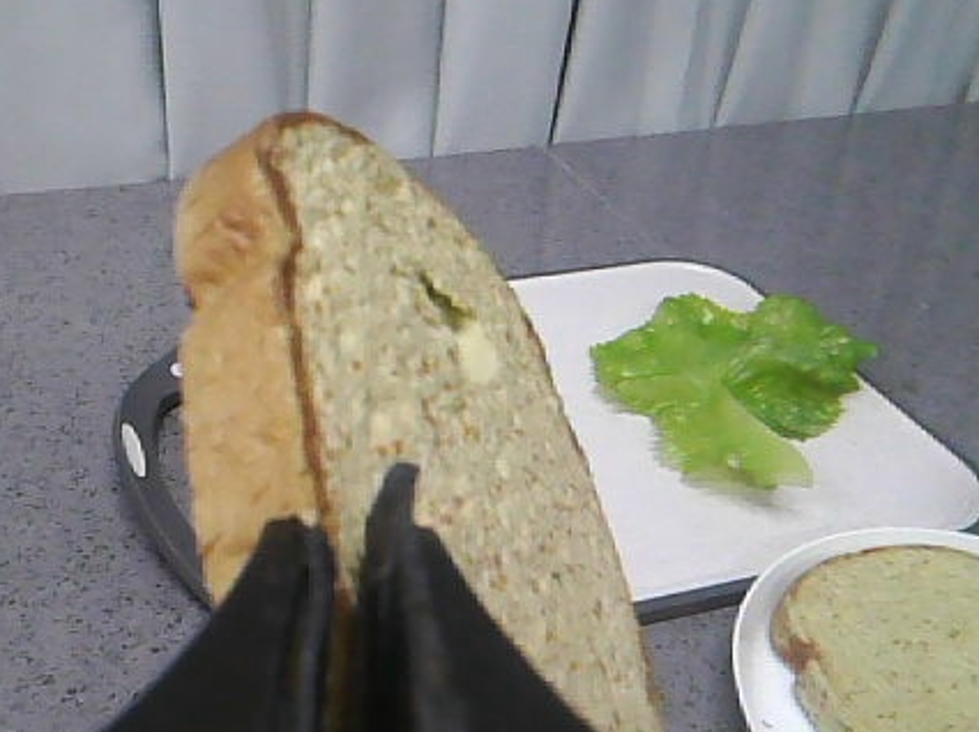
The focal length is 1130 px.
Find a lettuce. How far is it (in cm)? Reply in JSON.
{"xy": [735, 385], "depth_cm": 52.8}
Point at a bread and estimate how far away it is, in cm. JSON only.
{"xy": [945, 684], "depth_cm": 37.8}
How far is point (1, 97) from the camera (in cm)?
68.4
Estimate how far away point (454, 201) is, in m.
0.74
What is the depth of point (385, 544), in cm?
11.6
